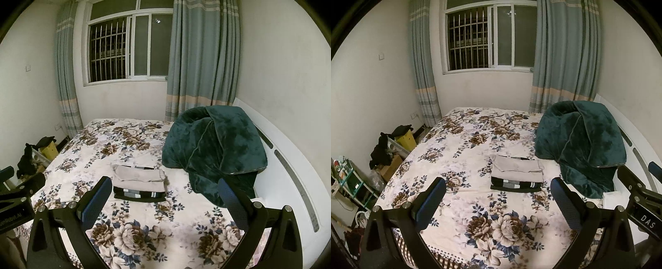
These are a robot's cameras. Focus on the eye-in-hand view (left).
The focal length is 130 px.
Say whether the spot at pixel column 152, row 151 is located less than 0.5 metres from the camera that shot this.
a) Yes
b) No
b
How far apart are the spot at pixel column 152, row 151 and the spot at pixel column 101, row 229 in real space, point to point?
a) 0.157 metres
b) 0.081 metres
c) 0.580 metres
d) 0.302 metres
c
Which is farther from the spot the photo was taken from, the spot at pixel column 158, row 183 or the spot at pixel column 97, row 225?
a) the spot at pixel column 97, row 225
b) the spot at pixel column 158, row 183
b
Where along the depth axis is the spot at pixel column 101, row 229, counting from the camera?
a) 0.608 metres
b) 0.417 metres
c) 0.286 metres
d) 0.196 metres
b
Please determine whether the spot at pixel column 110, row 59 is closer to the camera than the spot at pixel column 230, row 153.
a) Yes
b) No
b
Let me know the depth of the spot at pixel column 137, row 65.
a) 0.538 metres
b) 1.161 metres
b
